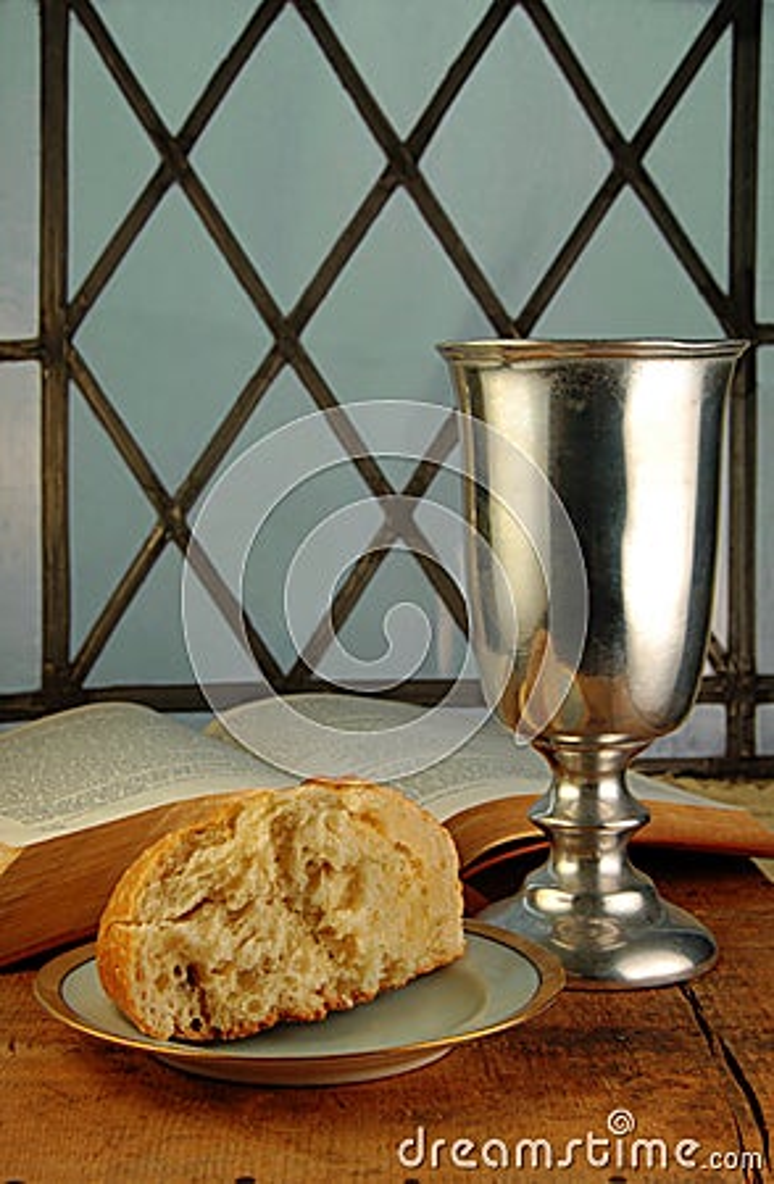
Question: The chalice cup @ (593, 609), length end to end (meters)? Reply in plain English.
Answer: 0.192 m end to end.

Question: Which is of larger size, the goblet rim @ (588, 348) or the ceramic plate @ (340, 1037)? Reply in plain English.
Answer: The ceramic plate is the larger one.

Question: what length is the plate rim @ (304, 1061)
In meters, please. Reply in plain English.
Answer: Around 0.141 m, longest side.

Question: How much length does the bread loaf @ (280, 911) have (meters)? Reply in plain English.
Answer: close to 0.104 m

